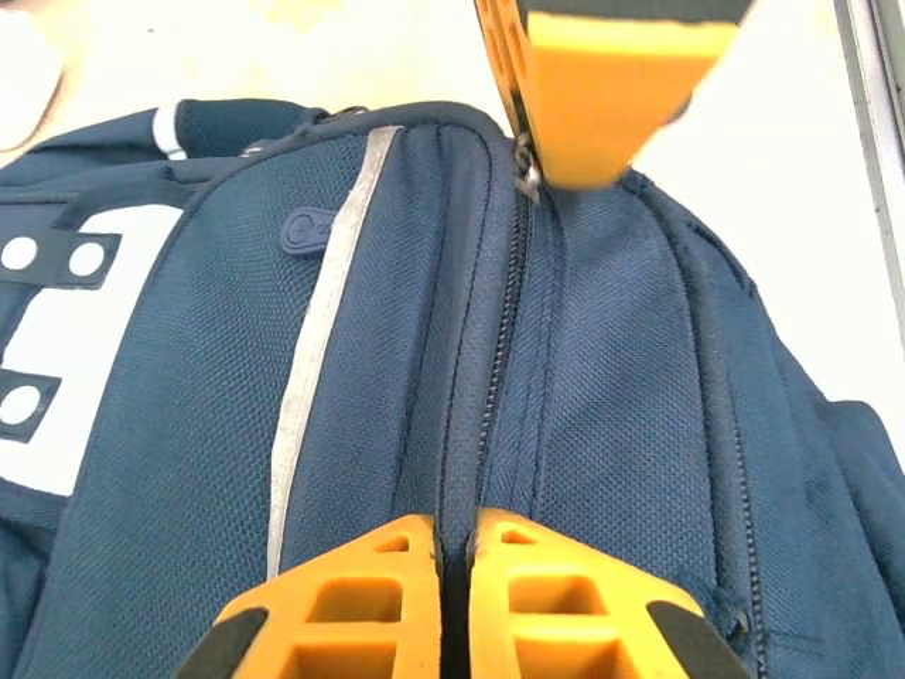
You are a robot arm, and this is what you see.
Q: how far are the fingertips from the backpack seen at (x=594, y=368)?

4.2 centimetres.

